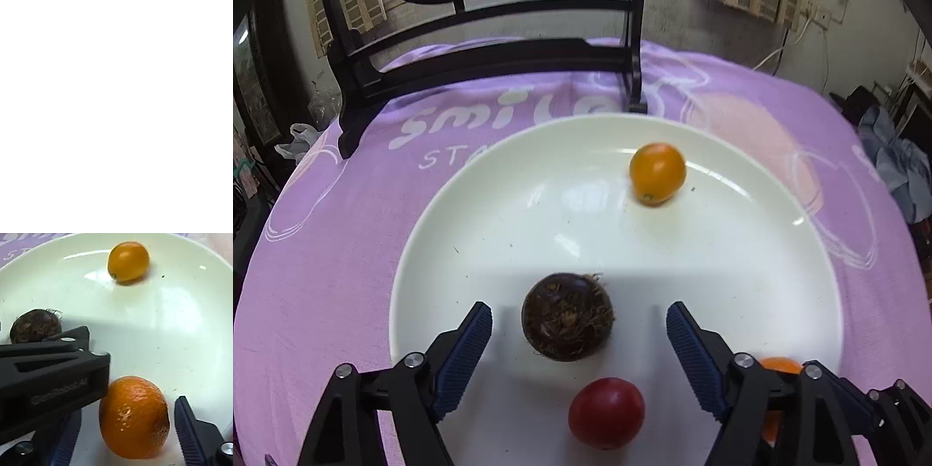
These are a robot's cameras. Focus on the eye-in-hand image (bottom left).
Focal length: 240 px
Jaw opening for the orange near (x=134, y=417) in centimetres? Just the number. 3.4
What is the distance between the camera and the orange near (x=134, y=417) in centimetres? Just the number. 10.8
